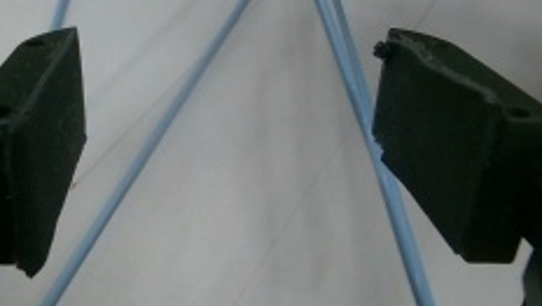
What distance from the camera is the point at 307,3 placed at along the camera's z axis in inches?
13.19

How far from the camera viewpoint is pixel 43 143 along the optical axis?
0.083 metres

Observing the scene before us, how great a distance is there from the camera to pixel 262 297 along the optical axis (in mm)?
233

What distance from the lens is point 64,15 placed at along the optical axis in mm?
283

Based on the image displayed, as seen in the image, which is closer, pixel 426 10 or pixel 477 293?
pixel 477 293

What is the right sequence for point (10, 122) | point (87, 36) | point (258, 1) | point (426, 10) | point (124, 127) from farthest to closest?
point (426, 10) > point (258, 1) > point (87, 36) > point (124, 127) > point (10, 122)

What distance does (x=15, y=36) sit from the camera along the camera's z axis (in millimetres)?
267

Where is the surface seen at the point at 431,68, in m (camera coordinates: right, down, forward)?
(0.030, -0.016, 0.100)

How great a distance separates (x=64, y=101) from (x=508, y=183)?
8.1 centimetres

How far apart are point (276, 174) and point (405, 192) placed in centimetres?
6.8

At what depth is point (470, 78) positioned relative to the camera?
0.094m

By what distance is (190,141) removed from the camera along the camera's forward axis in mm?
263

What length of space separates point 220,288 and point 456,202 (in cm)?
15.5

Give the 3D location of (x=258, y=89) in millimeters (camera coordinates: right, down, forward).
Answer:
(-8, -36, 290)

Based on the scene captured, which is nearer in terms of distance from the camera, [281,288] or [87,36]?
[281,288]

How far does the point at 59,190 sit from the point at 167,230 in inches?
5.74

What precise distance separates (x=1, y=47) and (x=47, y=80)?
21.2cm

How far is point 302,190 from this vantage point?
265 mm

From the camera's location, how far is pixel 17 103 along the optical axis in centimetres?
7.6

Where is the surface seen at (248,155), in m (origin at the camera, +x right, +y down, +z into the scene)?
(-0.012, 0.001, 0.267)

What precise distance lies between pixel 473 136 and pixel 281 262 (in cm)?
16.6

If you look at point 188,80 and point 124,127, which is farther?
point 188,80

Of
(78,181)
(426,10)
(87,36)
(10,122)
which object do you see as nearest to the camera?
(10,122)
